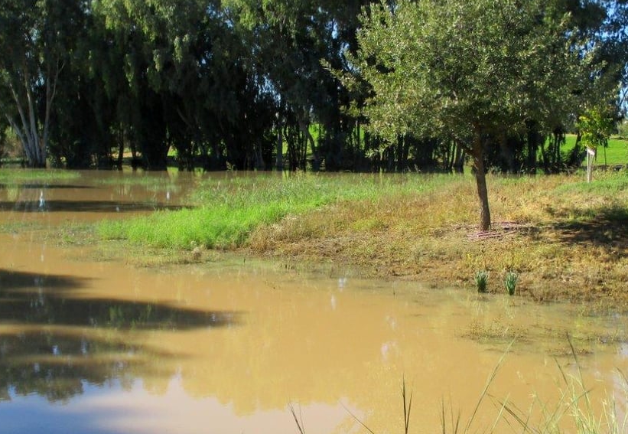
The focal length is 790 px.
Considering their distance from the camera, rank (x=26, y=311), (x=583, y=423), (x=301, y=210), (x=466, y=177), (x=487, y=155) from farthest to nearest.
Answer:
1. (x=487, y=155)
2. (x=466, y=177)
3. (x=301, y=210)
4. (x=26, y=311)
5. (x=583, y=423)

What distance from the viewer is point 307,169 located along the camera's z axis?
149 ft

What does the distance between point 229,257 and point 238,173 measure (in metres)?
27.3

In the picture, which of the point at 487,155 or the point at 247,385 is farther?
the point at 487,155

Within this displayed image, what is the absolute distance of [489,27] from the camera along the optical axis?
45.7 feet

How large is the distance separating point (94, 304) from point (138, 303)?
0.63 metres

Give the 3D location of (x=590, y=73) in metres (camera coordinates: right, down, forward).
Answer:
(5.08, -2.64, 14.78)

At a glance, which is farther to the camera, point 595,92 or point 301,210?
point 301,210

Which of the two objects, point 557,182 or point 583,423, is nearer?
point 583,423

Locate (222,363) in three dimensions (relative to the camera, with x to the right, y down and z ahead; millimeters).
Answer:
(-1020, 1629, 8807)

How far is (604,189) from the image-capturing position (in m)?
17.6

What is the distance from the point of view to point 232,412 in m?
7.36

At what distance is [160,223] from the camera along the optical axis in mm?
18071

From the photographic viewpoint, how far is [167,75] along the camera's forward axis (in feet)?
140

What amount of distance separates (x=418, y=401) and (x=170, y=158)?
5362 centimetres

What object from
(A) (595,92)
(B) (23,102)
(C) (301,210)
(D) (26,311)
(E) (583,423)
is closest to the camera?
(E) (583,423)

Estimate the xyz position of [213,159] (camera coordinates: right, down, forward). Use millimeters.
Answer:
(-6025, -3447, 47506)

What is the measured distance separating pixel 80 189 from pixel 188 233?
689 inches

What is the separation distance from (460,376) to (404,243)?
6806 millimetres

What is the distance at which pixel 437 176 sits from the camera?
1178 inches

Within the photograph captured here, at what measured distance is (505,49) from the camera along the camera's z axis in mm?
13842

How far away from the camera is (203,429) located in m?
6.88

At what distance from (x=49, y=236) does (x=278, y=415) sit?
12.4 meters
